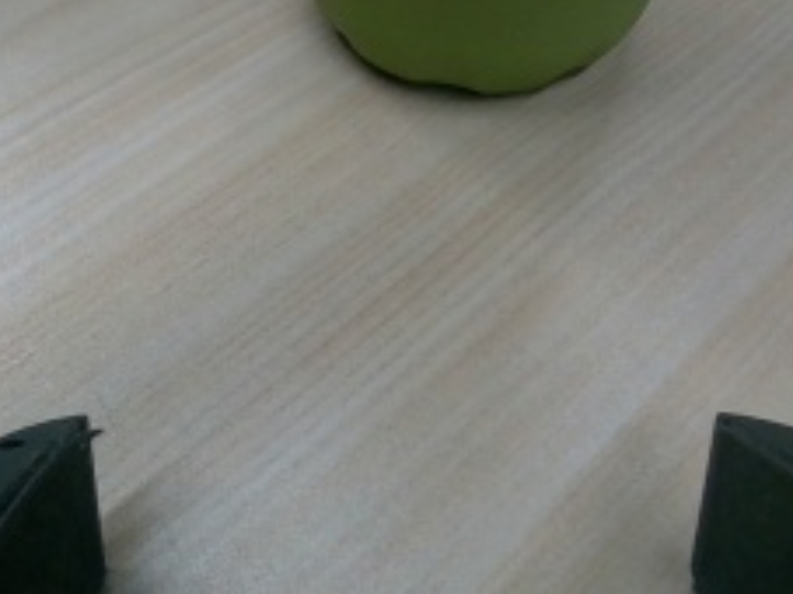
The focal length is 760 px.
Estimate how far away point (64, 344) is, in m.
0.121
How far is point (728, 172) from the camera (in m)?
0.140
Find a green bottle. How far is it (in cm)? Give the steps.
Location: (480, 22)
Endpoints: (344, 38), (620, 38)
Size in pixels = 620 - 344 = 276 px
Physical size ≈ 5.2 cm
Depth = focal length * physical size / size in pixels = 760 * 5.2 / 276 = 14.3 cm
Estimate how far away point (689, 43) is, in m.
0.158
